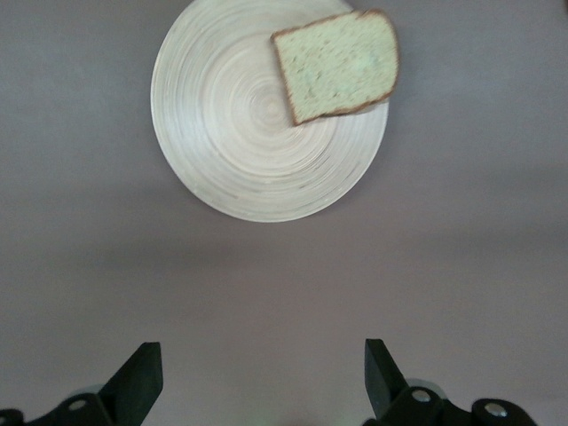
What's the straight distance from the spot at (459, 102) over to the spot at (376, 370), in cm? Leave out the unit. 44.8
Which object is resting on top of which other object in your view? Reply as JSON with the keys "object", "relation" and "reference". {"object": "slice of bread", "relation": "on", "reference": "round plate"}
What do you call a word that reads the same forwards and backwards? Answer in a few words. A palindrome
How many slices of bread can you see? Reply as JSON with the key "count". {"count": 1}
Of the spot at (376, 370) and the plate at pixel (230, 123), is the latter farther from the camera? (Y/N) Y
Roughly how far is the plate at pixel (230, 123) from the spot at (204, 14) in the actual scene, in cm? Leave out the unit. 13.4
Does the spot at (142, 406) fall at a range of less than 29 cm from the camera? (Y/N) Y
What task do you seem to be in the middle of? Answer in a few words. Possibly picking up or placing bread
